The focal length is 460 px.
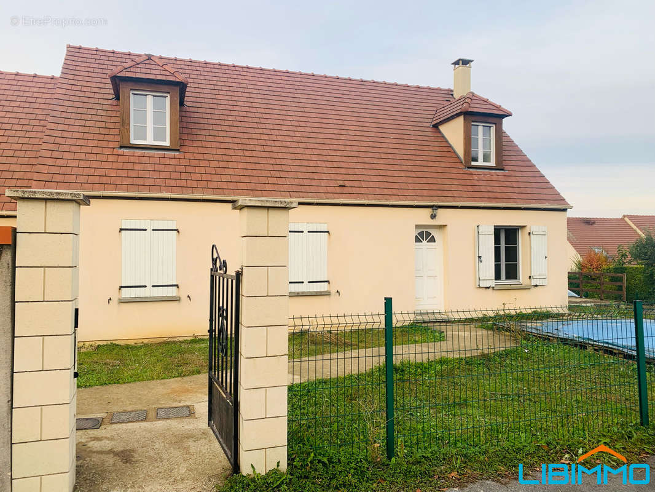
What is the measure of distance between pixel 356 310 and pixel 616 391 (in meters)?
6.01

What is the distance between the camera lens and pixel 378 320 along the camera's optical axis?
11195mm

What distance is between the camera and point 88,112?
35.2 feet

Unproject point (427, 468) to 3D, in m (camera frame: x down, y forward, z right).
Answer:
(1.96, 4.02, 0.88)

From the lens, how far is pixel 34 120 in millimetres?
10852

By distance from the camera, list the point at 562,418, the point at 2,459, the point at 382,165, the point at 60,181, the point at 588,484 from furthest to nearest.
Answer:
the point at 382,165 > the point at 60,181 > the point at 562,418 > the point at 588,484 > the point at 2,459

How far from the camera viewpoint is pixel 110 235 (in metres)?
9.55

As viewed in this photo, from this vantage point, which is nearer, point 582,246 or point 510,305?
point 510,305

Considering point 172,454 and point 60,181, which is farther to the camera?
point 60,181

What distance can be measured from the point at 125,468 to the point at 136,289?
6.31m

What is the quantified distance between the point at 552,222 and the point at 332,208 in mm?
6592

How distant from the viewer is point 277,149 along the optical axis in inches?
462

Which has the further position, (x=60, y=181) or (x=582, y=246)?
(x=582, y=246)

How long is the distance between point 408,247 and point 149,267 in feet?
20.4

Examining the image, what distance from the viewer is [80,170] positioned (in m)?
9.63

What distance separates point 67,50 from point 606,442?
13932 millimetres

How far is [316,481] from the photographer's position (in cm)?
373

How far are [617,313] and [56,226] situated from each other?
596 cm

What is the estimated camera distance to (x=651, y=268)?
17.2 m

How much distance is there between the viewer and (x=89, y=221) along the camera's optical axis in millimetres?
9398

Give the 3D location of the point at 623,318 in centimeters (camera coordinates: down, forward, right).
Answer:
(91, 569, 371)

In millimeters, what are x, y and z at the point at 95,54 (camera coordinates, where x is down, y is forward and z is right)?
(-5097, 12125, -6177)

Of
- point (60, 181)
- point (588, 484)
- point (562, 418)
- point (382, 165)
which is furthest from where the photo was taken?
point (382, 165)
